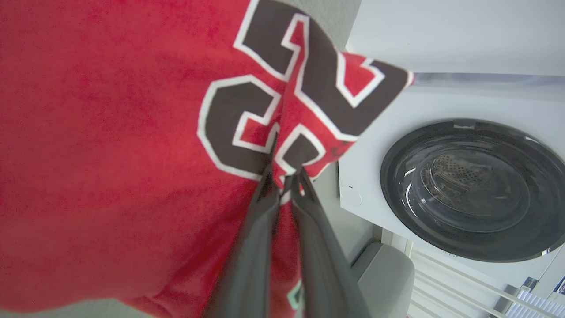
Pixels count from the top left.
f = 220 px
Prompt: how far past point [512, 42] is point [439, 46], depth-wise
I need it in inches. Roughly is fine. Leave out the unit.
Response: 4

